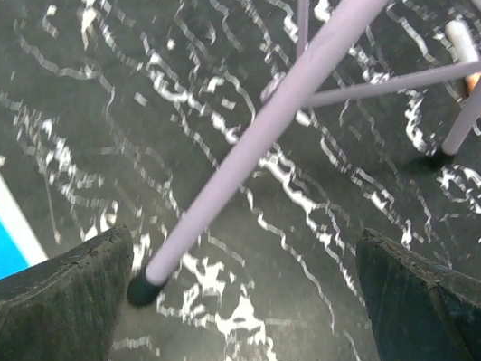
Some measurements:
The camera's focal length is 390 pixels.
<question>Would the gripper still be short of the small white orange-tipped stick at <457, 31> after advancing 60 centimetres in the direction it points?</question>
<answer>nope</answer>
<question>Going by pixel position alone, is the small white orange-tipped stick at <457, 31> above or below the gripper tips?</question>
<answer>above</answer>
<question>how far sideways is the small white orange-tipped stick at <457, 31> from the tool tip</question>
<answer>right by 24.1 centimetres</answer>
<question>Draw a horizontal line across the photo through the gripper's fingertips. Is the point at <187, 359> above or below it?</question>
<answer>below</answer>
